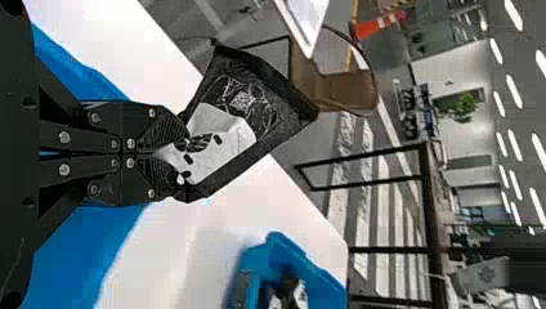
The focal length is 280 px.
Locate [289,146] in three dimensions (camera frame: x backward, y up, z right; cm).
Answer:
(-225.6, 5.9, 12.8)

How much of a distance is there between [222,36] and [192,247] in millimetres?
976

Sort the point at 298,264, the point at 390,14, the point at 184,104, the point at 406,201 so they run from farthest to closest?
1. the point at 406,201
2. the point at 390,14
3. the point at 298,264
4. the point at 184,104

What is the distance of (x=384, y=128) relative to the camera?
5.344 metres

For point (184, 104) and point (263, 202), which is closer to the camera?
point (184, 104)

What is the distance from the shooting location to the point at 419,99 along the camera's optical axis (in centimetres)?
766.7

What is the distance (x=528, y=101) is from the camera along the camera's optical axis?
5888 mm

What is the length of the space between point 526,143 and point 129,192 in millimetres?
8548

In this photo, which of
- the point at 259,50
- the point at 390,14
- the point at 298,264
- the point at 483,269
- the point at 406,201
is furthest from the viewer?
the point at 406,201

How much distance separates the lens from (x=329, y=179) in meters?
2.748

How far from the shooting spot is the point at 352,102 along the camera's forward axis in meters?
1.785

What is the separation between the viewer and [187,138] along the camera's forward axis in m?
0.178

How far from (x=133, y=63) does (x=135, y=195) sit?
0.302 meters

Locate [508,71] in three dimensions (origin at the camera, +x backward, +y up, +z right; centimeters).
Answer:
(-683.3, 203.6, 581.3)

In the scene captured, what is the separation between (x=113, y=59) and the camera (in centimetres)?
36.3

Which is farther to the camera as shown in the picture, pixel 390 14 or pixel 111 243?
pixel 390 14

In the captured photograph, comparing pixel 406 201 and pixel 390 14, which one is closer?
pixel 390 14

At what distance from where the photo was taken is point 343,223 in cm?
285.9

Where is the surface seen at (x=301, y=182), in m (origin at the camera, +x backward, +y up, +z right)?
(-2.310, -0.238, 0.237)

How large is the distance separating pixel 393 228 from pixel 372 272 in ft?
4.408

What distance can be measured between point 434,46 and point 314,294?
9994mm

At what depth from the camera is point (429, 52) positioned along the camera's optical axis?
8599 millimetres

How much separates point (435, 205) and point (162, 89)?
1454 millimetres
